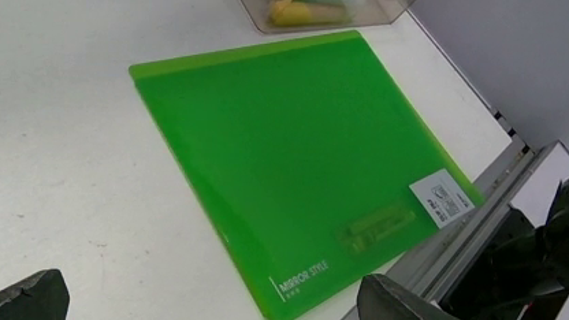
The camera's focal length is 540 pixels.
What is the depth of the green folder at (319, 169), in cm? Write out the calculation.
Physical span ≈ 24.3 cm
Endpoints: (245, 49), (378, 265)
Apparent span = √((378 - 245)² + (265 - 49)²) = 254 px
Depth = focal length · physical span / apparent span = 540 · 24.3 / 254 = 51.7 cm
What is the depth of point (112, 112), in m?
0.42
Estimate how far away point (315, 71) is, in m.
0.56
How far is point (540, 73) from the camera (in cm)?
70.0
